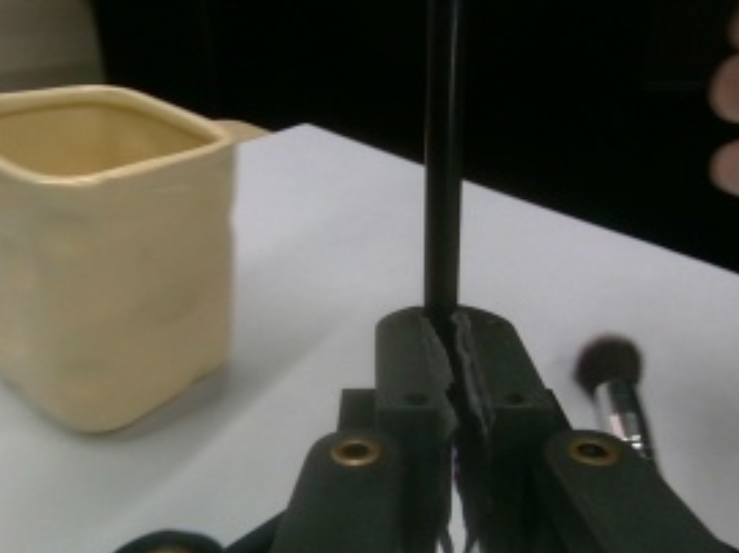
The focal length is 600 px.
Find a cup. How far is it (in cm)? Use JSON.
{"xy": [78, 340], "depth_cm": 20.1}
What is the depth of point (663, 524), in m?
0.059
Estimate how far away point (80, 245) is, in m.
0.181
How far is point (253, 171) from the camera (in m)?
0.477
